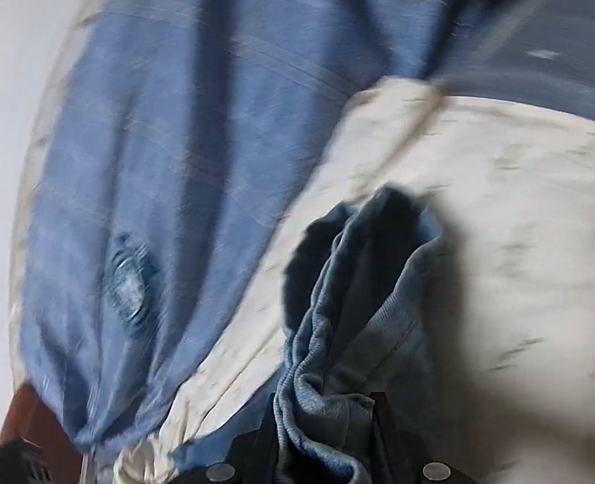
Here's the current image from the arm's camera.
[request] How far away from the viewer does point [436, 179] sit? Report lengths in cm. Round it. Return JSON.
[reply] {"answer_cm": 21}
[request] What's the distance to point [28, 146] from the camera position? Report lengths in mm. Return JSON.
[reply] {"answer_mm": 691}
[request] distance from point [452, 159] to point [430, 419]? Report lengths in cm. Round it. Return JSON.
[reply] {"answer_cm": 15}
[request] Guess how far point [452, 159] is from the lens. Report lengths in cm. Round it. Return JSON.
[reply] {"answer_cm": 20}
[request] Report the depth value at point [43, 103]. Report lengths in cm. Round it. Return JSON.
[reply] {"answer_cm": 65}
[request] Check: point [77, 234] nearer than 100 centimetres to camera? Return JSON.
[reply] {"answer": true}
